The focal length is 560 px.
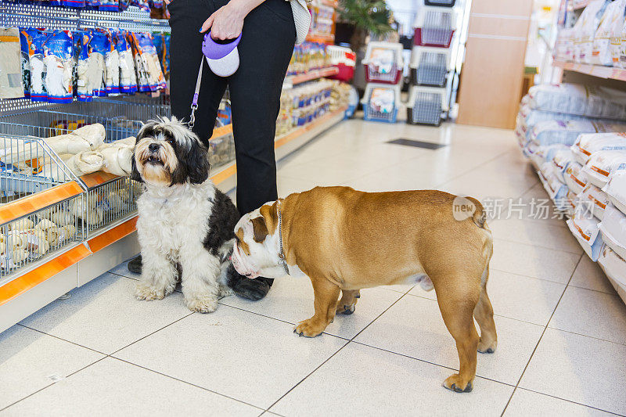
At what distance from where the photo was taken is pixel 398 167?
500cm

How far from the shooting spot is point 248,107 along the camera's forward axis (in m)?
2.21

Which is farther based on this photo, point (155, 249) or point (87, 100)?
point (87, 100)

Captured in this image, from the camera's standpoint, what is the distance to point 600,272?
9.36 feet

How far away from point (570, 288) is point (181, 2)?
2.15m

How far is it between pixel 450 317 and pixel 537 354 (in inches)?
22.9

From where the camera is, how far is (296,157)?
5238mm

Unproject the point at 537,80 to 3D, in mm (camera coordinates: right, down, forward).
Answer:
(4318, -2457, 10742)

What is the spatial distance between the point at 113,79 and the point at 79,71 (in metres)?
0.18

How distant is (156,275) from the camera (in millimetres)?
2264

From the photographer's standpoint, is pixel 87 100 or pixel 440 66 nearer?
pixel 87 100

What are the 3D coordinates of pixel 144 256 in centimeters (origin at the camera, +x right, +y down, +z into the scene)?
(-68, 19, 226)

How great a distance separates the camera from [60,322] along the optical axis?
200 cm

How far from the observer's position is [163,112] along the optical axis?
3.19m

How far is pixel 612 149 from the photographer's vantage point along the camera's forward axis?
105 inches

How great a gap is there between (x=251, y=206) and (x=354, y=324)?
0.66 meters

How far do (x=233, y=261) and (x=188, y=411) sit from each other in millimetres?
644

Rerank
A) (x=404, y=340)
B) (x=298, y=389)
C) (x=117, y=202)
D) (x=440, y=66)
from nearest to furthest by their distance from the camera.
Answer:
1. (x=298, y=389)
2. (x=404, y=340)
3. (x=117, y=202)
4. (x=440, y=66)

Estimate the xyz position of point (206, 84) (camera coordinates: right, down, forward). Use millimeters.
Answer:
(-441, -510, 2303)

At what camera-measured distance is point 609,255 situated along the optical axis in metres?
2.15

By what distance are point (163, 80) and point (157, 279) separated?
1255 mm

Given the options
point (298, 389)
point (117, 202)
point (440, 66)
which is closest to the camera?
point (298, 389)
